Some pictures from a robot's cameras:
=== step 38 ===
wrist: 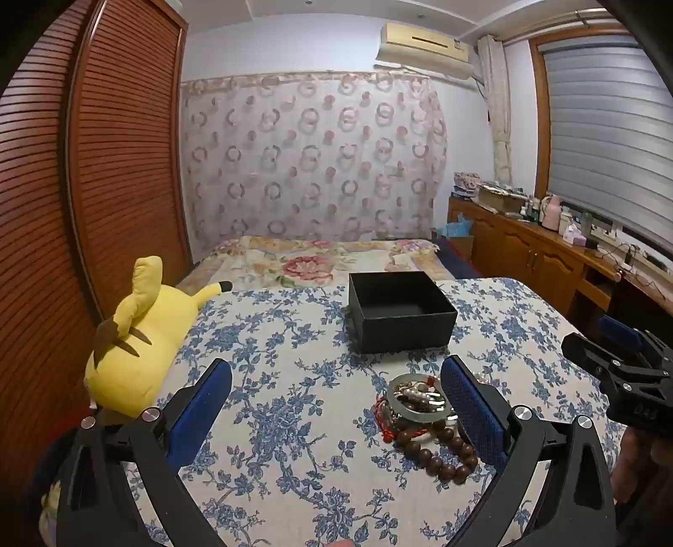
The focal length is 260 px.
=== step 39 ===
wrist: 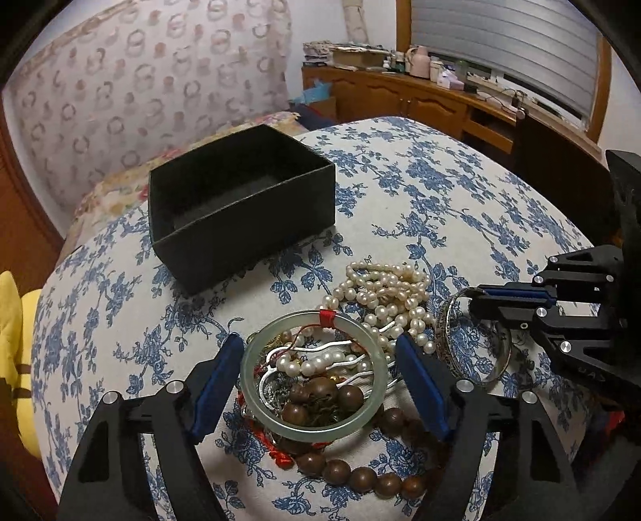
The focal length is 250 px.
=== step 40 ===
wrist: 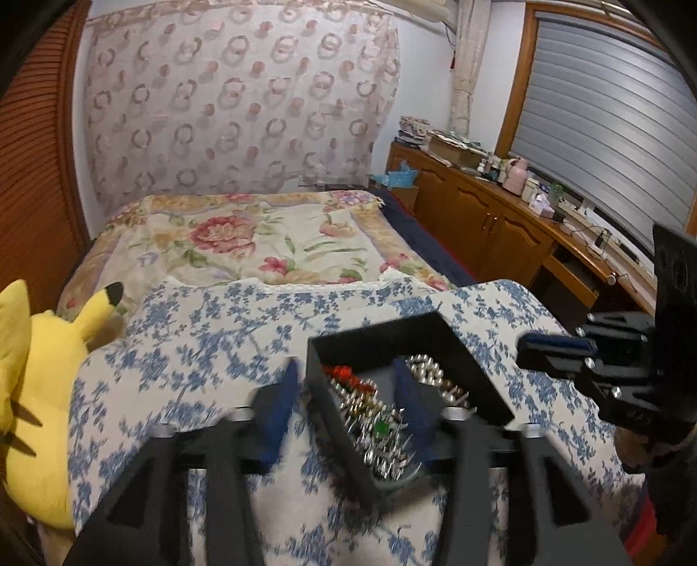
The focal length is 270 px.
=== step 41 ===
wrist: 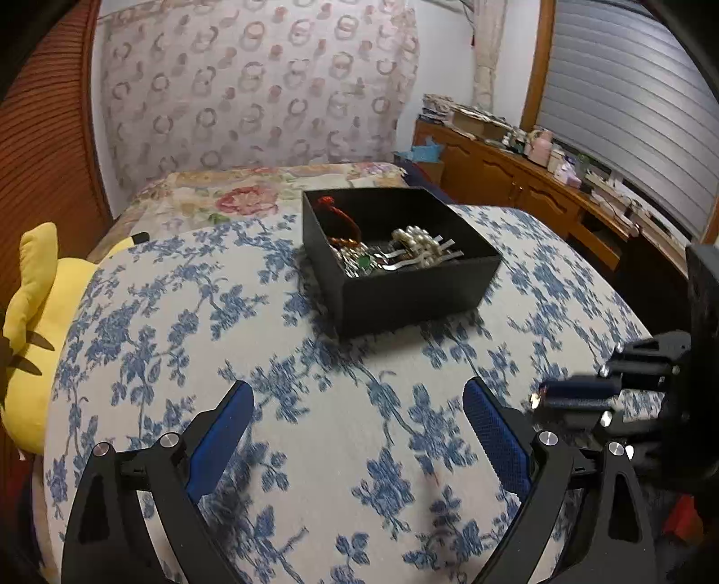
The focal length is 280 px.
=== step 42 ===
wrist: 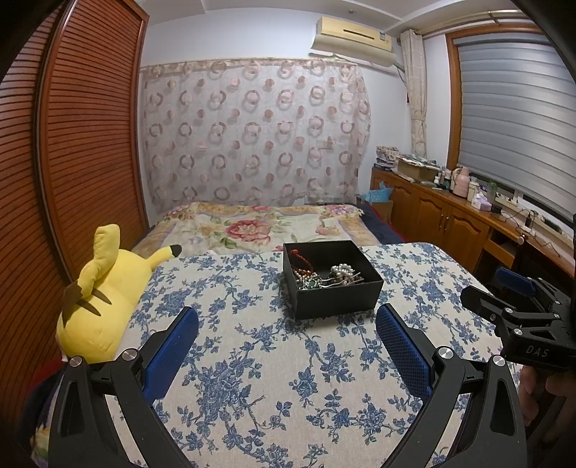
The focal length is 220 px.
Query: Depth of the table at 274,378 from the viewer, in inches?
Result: About 8.7 inches.
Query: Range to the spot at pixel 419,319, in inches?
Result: About 11.5 inches.
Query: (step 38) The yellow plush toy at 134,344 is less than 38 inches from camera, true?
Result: Yes.
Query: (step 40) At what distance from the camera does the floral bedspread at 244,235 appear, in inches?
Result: About 36.2 inches.
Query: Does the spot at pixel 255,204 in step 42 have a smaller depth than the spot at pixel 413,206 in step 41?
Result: No.
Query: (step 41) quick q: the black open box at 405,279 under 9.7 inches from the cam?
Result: Yes.
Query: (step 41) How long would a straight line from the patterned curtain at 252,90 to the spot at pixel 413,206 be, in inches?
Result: About 74.0 inches.
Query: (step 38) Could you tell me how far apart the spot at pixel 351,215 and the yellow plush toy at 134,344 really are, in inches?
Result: About 79.3 inches.
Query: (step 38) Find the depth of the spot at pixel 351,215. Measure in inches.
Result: About 86.9 inches.
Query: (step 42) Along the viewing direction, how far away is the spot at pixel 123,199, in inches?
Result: About 35.8 inches.
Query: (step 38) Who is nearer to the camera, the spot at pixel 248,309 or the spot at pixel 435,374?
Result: The spot at pixel 435,374.
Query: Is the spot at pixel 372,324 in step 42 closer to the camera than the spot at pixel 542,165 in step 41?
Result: Yes.
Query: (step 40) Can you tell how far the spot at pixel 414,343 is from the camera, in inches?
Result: About 10.1 inches.
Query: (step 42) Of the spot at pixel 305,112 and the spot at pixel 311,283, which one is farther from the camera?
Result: The spot at pixel 305,112.
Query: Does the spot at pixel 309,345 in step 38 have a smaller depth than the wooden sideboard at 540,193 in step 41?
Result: Yes.
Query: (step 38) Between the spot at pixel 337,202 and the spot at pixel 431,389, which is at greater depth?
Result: The spot at pixel 337,202.
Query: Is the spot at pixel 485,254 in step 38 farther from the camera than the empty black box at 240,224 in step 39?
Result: Yes.
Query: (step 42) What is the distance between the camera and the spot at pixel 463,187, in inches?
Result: About 50.6 inches.
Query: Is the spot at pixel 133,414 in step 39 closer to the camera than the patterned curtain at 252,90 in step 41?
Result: Yes.
